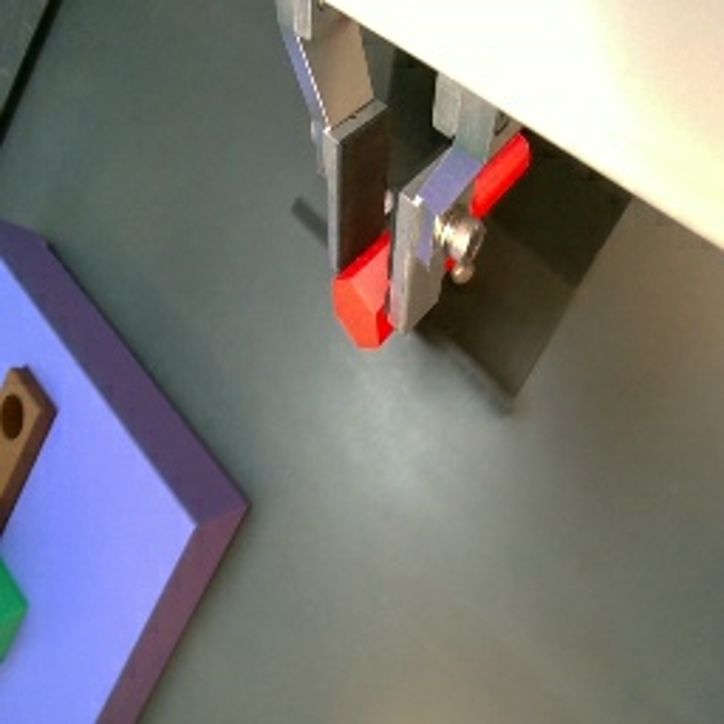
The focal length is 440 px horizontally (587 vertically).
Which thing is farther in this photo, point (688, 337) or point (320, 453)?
point (320, 453)

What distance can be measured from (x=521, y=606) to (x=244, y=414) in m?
0.171

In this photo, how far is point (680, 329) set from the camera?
0.202 meters

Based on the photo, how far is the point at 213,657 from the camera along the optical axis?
0.267 m

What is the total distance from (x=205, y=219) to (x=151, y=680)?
217 mm

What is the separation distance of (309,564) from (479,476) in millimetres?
102

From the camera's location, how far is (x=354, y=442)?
247 millimetres

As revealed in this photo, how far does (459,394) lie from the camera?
231 mm

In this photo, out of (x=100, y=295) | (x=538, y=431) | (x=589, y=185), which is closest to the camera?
(x=589, y=185)

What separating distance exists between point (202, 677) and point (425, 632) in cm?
14.1

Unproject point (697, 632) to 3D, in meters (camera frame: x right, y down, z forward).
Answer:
(0.152, 0.088, 0.194)

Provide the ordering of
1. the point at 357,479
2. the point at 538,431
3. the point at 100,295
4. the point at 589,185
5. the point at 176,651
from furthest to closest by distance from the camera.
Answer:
the point at 100,295 → the point at 176,651 → the point at 357,479 → the point at 538,431 → the point at 589,185

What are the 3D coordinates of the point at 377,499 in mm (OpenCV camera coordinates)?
(13, 55, 241)

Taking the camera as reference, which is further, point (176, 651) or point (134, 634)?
point (176, 651)

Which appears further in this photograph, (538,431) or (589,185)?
(538,431)

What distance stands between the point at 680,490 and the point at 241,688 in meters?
0.244

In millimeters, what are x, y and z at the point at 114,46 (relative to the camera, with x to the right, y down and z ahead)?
(-173, -173, 317)

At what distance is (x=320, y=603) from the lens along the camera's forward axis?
0.248 meters

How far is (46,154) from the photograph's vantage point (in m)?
0.332

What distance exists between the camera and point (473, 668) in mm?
222

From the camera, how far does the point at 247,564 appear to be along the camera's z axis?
263 millimetres

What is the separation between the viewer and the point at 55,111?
0.332 metres

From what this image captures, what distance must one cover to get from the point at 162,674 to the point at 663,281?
0.327m
